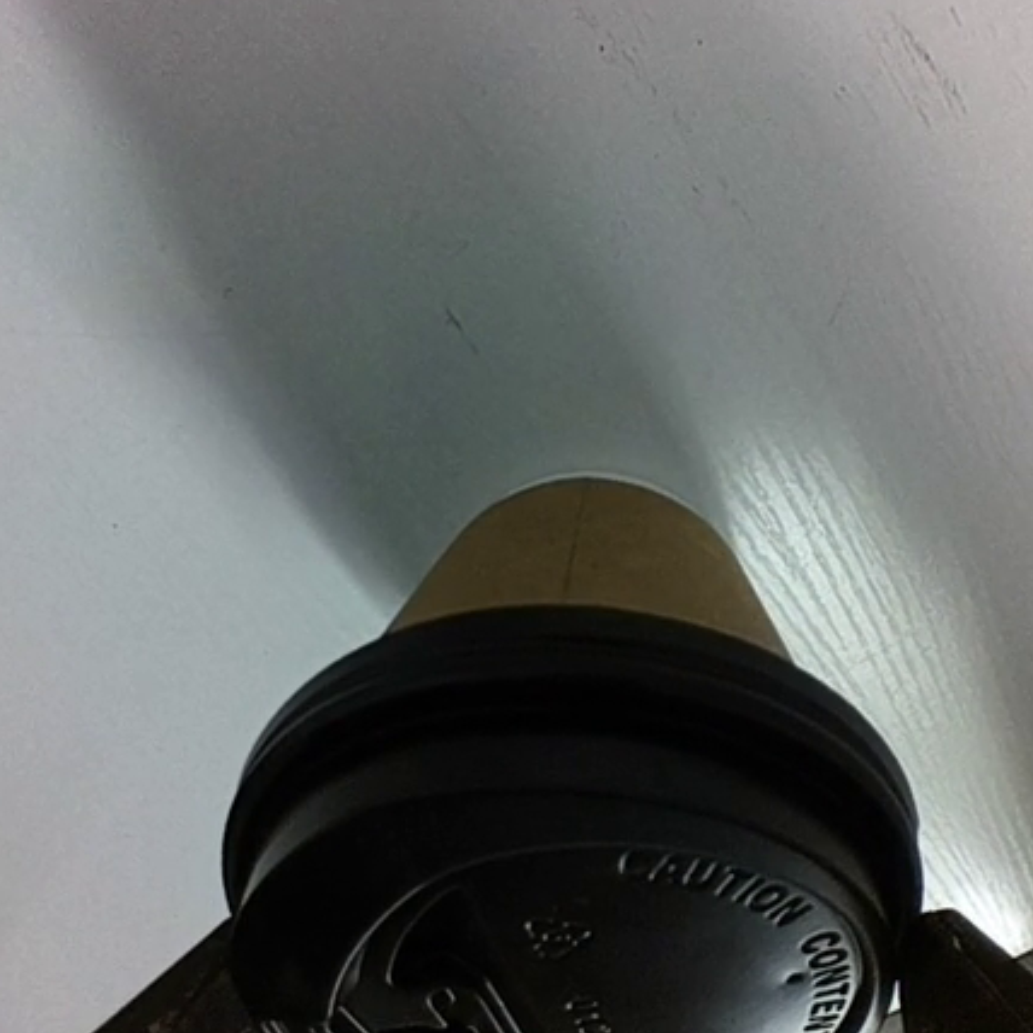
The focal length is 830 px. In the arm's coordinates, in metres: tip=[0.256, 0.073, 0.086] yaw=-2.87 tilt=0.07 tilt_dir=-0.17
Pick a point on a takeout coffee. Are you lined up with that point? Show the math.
Takeout coffee: pixel (568, 788)
Going straight down, the gripper lands at: (592, 970)
Gap right in the picture ≈ -0.001 m
Gap up in the picture ≈ 0.039 m
Picture right, in the arm's axes = (cos(yaw), sin(yaw)) = (cos(-2.87), sin(-2.87)) = (-0.963, -0.268)
Picture up, in the arm's axes = (-sin(yaw), cos(yaw)) = (0.268, -0.963)
Move = gap right × picture right + gap up × picture up = -0.001 × (-0.963, -0.268) + 0.039 × (0.268, -0.963) = (0.011, -0.037) m
Target = tip + move = (0.256, 0.073) + (0.011, -0.037) = (0.267, 0.036) m
Length of the move = √(0.011² + (-0.037)²) = 0.039 m
Lined up (within 0.02 m)? 0.039 ≥ 0.02, so no
